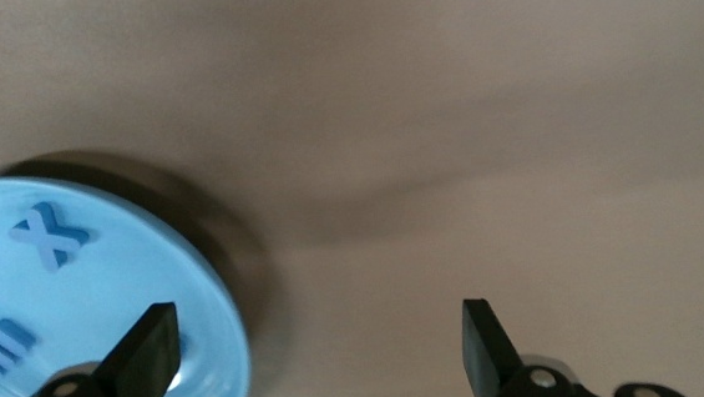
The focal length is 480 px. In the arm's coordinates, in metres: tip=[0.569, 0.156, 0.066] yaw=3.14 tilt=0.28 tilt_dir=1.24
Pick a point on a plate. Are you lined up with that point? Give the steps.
Plate: pixel (140, 269)
Going straight down, the gripper lands at: (343, 200)
Gap right in the image ≈ -0.106 m
Gap up in the image ≈ -0.042 m
Image right, in the arm's axes = (cos(yaw), sin(yaw)) = (cos(3.14), sin(3.14)) = (-1.000, 0.002)
Image up, in the arm's axes = (-sin(yaw), cos(yaw)) = (-0.002, -1.000)
Move = gap right * image right + gap up * image up = -0.106 * (-1.000, 0.002) + (-0.042) * (-0.002, -1.000) = (0.106, 0.042) m
Goal = tip + move = (0.569, 0.156) + (0.106, 0.042) = (0.675, 0.198) m
Length of the move = sqrt(0.106^2 + 0.042^2) = 0.114 m
Lined up (within 0.02 m)? 0.114 >= 0.02, so no
